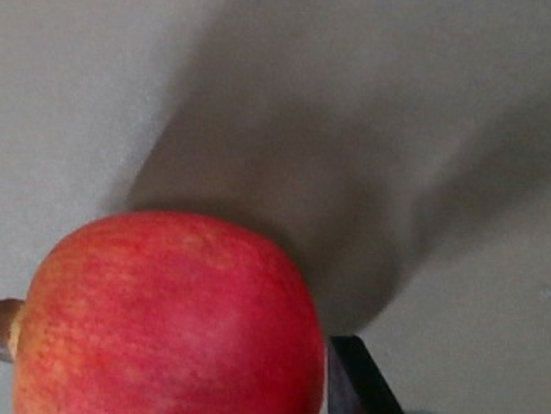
Distance from the fingertips to the fruit: 3.0 cm.
